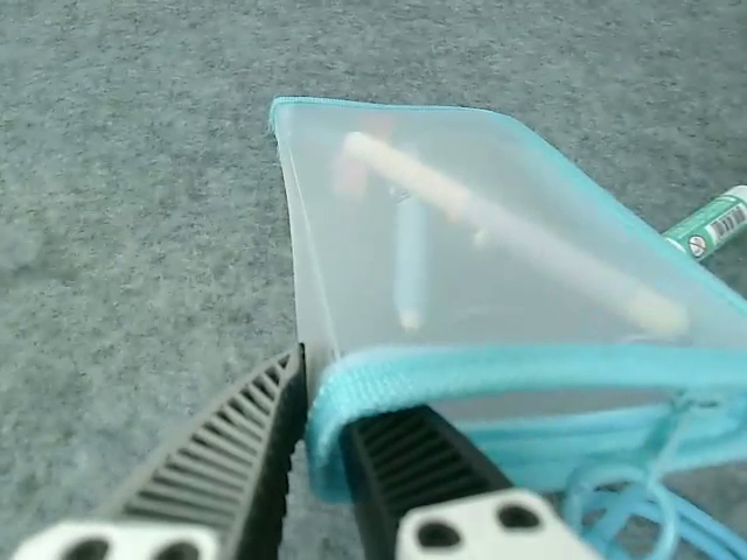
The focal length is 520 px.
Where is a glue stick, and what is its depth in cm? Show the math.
Location: (704, 232)
Opposite edges: (703, 208), (726, 242)
Span in pixels = √((726 - 703)² + (242 - 208)²) = 41 px
True span ≈ 1.8 cm
Distance from the camera = focal length · true span / span in pixels = 520 · 1.8 / 41 = 22.8 cm
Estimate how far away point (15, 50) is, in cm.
28.6
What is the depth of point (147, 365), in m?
0.197
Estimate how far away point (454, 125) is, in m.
0.264
